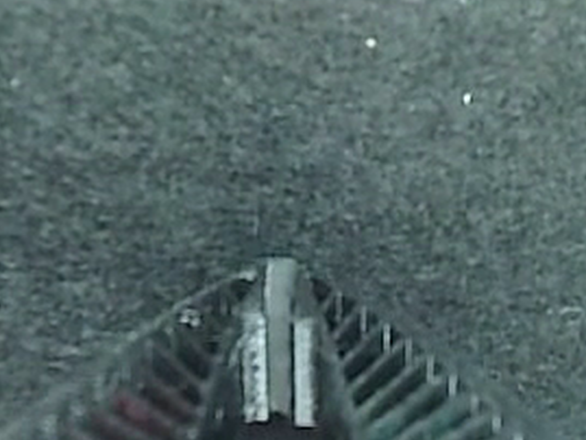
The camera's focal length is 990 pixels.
> Find the real distance, not the image one, between the surface at (447, 79) and the surface at (96, 144). Tell me briefly.
About 4.5 cm.
> What's the depth to the surface at (96, 144)? Tell me briefly.
Close to 12.7 cm.
> For this image, determine the depth of the surface at (454, 151). Tell me briefly.
Roughly 12.8 cm from the viewpoint.
> the depth at the surface at (569, 310)? Tell me briefly.
Looks like 13.4 cm.
> Is the surface at (51, 153) less than 7 cm away from where the picture was taken? Answer yes or no.
no
